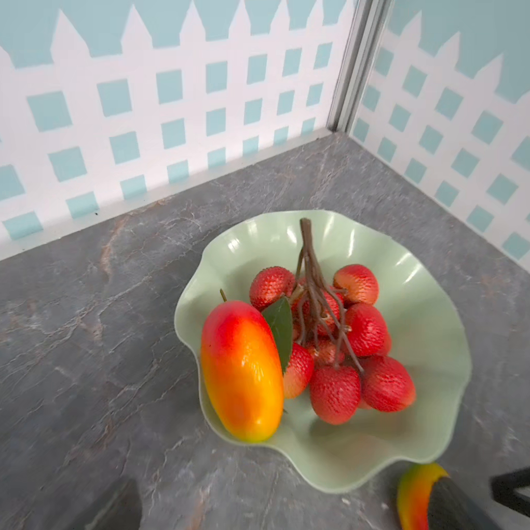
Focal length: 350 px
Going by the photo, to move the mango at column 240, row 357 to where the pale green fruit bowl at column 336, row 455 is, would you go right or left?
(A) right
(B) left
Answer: A
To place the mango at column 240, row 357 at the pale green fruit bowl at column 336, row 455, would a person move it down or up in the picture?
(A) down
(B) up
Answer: A
